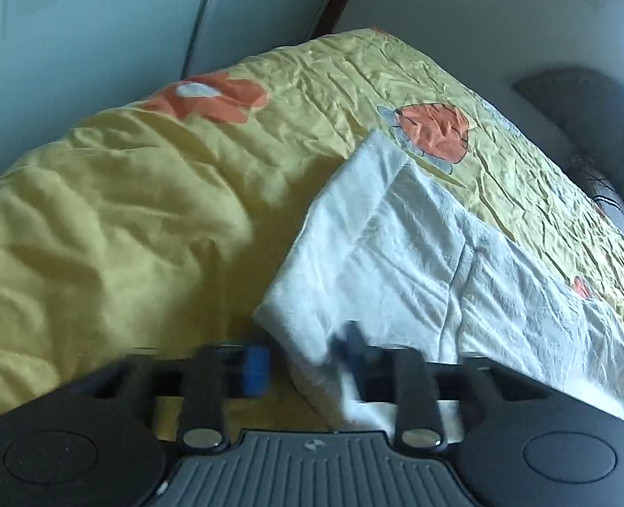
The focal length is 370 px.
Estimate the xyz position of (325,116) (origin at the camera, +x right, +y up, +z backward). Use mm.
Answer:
(11, 113, -293)

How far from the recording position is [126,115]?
200 mm

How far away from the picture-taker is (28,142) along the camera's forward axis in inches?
17.73

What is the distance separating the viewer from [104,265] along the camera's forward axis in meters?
0.136

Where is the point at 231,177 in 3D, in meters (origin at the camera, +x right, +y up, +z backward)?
(-0.045, 0.042, -0.201)

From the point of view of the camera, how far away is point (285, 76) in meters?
0.303

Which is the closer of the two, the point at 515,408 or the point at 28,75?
the point at 515,408

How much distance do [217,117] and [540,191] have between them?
461mm

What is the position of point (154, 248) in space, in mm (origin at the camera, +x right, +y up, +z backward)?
(-70, 2, -156)

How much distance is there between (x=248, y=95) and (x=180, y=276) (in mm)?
164

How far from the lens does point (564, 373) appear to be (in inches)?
8.99

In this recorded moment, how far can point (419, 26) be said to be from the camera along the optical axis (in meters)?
1.179

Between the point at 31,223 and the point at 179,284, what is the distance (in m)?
0.078

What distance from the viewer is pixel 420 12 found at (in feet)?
3.756

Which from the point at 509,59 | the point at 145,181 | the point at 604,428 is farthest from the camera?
the point at 509,59

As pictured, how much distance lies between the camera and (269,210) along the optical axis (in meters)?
0.199

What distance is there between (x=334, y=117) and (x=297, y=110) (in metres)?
0.039

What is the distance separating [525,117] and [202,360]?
58.39 inches

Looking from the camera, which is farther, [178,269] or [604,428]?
[178,269]

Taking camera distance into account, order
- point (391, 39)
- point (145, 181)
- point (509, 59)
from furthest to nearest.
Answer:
point (509, 59)
point (391, 39)
point (145, 181)

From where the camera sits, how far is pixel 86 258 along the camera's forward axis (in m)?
0.134

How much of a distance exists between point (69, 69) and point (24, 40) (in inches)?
4.56

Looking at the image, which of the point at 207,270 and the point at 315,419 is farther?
the point at 207,270
